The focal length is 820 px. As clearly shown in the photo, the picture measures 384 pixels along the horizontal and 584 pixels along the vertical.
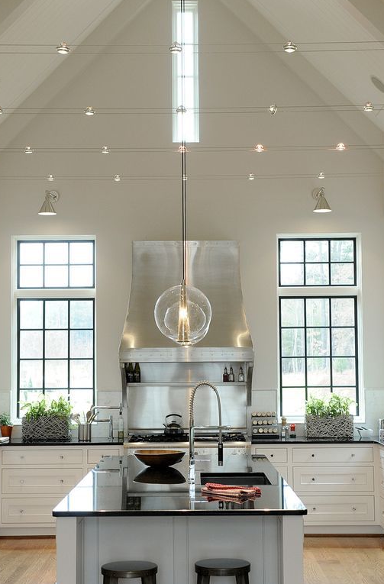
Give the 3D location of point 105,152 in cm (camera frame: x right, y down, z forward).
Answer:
(-82, -132, 780)

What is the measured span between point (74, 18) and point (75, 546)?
17.8 feet

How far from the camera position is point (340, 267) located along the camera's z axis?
898 cm

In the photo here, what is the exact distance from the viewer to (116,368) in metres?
8.69

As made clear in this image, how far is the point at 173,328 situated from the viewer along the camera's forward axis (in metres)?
5.35

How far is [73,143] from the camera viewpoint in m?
8.80

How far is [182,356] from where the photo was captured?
315 inches

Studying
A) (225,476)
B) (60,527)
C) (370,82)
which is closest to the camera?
(60,527)

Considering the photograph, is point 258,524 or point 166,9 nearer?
point 258,524

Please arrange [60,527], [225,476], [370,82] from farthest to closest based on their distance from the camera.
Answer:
1. [370,82]
2. [225,476]
3. [60,527]

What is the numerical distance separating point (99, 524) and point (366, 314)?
4.91 metres

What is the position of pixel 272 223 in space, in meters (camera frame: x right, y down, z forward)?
(0.86, -0.73, 8.81)

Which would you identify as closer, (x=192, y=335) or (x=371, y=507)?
(x=192, y=335)

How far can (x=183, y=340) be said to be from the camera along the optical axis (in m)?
5.37

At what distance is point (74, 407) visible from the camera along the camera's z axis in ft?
28.9

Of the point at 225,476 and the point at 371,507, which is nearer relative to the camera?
the point at 225,476

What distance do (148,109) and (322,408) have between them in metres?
3.65

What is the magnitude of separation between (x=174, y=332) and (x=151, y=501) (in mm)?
1362

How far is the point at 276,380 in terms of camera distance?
8717 mm

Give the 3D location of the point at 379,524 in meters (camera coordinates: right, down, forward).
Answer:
(1.83, 2.27, 8.02)

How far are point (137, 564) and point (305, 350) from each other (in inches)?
191

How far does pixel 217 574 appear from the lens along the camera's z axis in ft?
13.8

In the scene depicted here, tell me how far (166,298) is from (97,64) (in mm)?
4377
